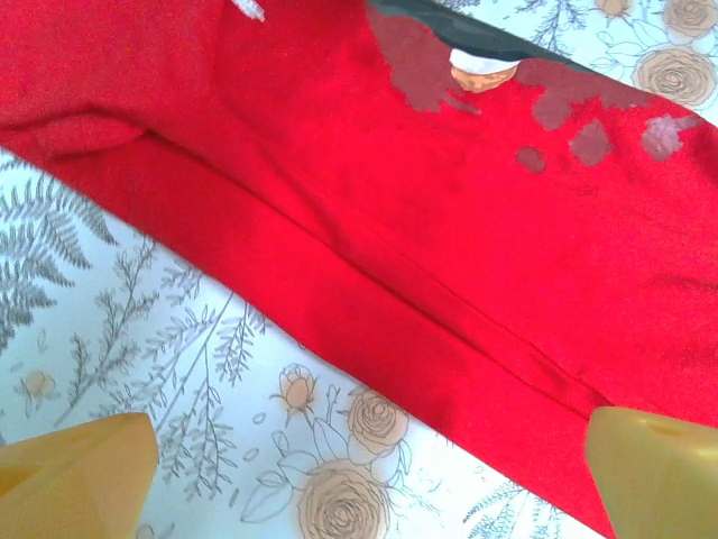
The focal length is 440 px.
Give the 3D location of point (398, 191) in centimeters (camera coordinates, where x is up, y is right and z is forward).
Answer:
(3.7, 1.7, 20.6)

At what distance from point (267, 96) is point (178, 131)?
1.93 inches

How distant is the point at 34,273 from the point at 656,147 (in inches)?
12.59

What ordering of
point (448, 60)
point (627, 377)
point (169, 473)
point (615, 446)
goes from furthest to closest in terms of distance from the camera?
point (448, 60) → point (169, 473) → point (627, 377) → point (615, 446)

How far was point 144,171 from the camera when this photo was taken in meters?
0.226

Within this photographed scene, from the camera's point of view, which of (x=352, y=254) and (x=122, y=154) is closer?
(x=352, y=254)

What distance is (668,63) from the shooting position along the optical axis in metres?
0.220

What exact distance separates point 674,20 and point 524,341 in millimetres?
193

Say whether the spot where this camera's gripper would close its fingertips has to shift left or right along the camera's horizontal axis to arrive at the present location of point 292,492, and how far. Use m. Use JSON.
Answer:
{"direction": "left", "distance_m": 0.032}

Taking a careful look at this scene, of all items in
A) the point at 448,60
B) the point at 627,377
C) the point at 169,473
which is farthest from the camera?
the point at 448,60

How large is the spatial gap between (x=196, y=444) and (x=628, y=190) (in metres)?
0.227

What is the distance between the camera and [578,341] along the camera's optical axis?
17.6cm

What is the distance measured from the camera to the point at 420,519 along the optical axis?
178mm

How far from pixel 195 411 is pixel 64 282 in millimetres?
103

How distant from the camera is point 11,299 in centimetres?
23.0

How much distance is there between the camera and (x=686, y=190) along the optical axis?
19.3 cm

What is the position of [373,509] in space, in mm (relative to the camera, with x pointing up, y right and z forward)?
(-100, 4, 181)

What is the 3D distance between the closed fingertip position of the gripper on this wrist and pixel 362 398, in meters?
0.103

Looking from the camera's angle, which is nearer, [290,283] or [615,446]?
[615,446]

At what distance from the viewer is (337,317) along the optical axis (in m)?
0.196

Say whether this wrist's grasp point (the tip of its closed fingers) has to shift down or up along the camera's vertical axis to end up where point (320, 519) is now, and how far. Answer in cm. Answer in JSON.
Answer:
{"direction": "down", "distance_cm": 7.1}

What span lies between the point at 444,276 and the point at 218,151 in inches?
5.07

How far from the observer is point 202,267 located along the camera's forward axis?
21.7cm

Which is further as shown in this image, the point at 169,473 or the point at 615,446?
the point at 169,473

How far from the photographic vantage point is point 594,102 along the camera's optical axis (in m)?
0.204

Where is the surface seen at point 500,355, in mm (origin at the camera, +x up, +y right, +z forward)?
(-35, 57, 179)

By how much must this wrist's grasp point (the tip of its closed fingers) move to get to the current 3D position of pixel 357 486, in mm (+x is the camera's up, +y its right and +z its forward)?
(-57, -4, 91)
